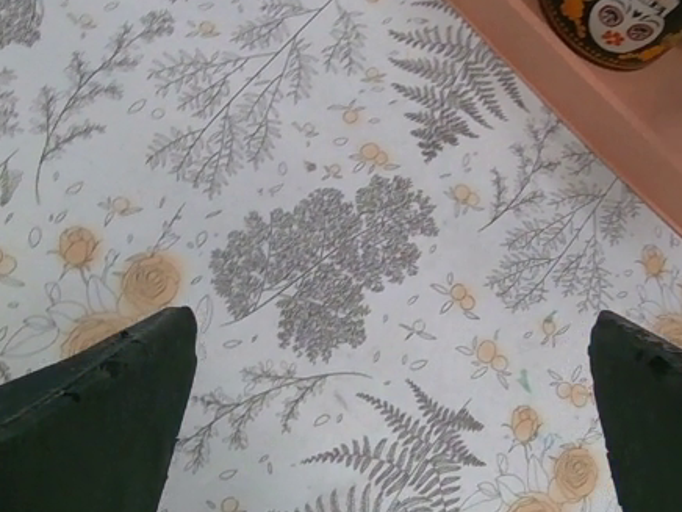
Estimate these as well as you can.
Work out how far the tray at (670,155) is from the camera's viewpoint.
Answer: The z-distance from the camera to the tray at (670,155) is 39.3 cm.
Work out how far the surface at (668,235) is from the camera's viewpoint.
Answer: The z-distance from the camera to the surface at (668,235) is 42.2 cm.
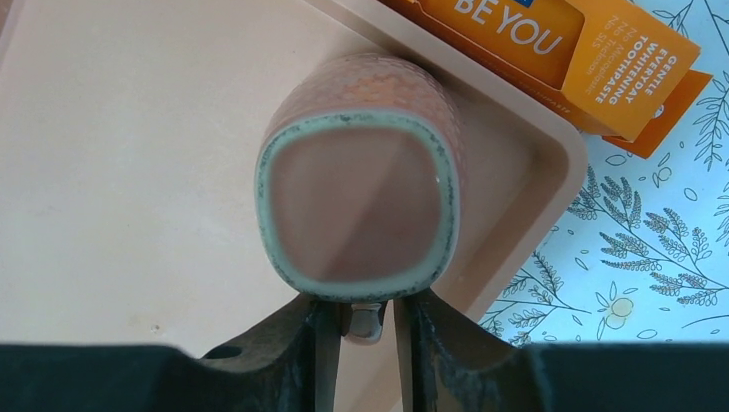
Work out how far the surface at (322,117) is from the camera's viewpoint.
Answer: The z-distance from the camera to the surface at (322,117) is 9.5 cm.
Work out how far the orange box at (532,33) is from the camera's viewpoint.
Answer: The z-distance from the camera to the orange box at (532,33) is 15.5 cm.
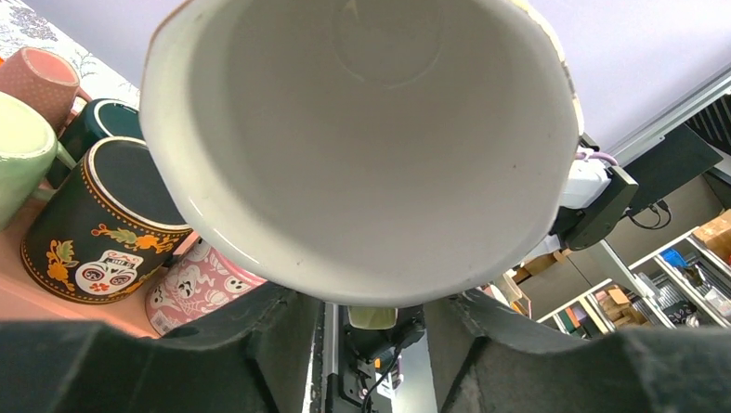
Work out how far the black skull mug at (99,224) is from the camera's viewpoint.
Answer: The z-distance from the camera to the black skull mug at (99,224) is 30.2 cm.
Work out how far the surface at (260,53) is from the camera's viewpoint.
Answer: The z-distance from the camera to the surface at (260,53) is 9.4 cm.
